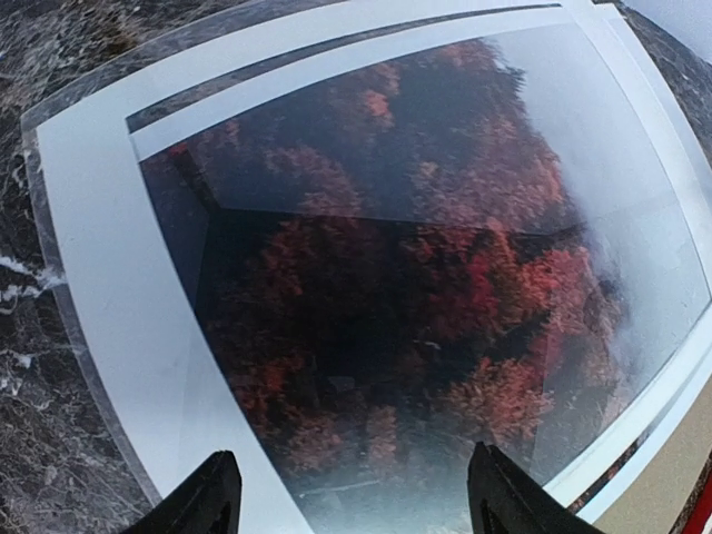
distance from camera to the point at (x=125, y=101) = 15 centimeters
which nearer the point at (x=442, y=67) or the point at (x=97, y=168) = the point at (x=97, y=168)
the point at (x=335, y=157) distance from lens = 16 centimeters
depth to the point at (x=91, y=100) = 15 centimeters
more distant of the point at (x=415, y=129) / the point at (x=149, y=294) = the point at (x=415, y=129)
